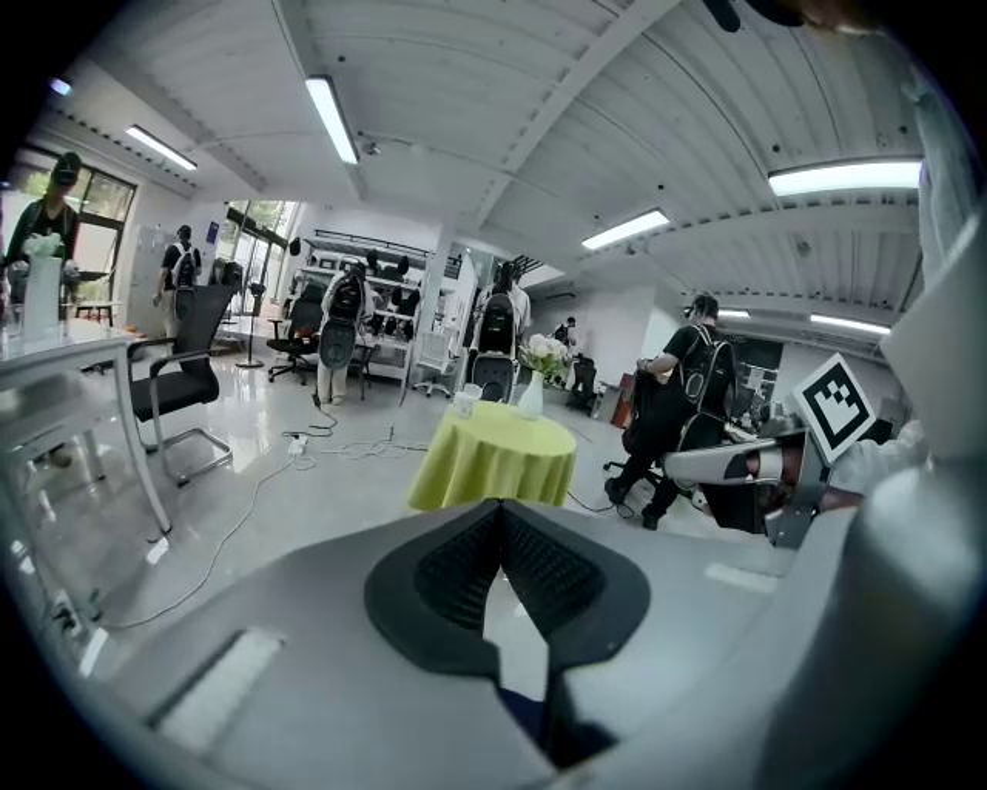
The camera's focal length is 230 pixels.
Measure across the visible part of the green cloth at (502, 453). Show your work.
Actual span ≈ 49.0 cm
Endpoints: (426, 456), (574, 451)
Span in pixels = √((574 - 426)² + (456 - 451)²) = 148 px
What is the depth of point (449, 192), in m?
2.600
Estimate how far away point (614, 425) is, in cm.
406.0
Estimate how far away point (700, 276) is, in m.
2.779
